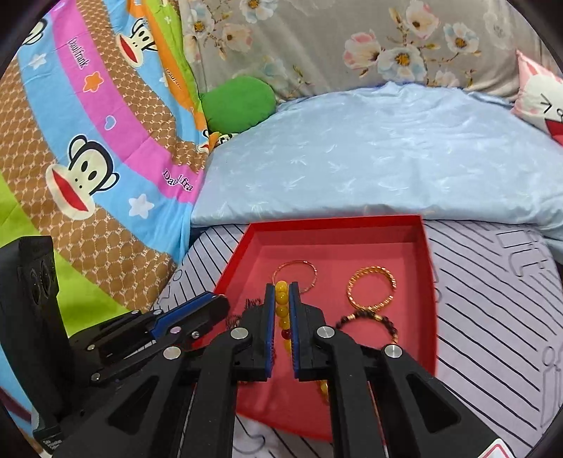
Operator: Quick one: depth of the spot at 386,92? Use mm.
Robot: Somewhere near 656 mm.
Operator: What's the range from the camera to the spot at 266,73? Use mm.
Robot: Looks like 808 mm.
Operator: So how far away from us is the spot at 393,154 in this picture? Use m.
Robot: Close to 0.359 m.
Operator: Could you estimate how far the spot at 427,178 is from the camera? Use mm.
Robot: Estimated at 282 mm.
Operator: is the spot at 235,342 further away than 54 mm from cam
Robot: yes
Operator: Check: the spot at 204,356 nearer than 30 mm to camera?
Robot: no
